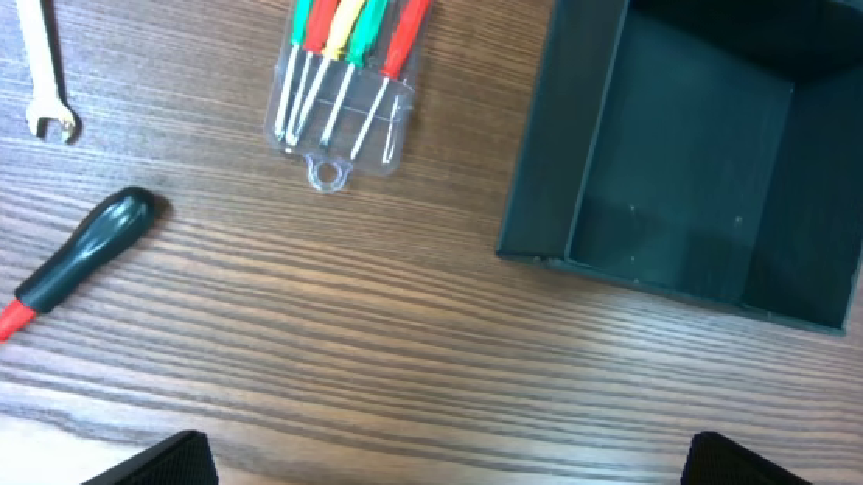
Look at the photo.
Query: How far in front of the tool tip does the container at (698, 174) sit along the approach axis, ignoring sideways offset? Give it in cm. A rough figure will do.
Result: 28 centimetres
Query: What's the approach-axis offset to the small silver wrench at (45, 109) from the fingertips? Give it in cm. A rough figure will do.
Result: 18 centimetres
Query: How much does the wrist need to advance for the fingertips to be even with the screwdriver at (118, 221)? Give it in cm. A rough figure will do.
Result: 16 centimetres
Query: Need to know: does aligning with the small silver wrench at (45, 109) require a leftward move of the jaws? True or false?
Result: true
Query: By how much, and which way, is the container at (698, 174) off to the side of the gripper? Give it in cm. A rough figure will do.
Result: right by 17 centimetres
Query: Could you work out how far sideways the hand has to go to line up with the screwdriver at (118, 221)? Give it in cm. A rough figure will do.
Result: left by 16 centimetres
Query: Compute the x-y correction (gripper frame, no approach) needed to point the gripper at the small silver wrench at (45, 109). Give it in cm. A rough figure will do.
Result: left by 20 centimetres and up by 4 centimetres
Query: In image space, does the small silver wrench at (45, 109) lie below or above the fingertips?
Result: above
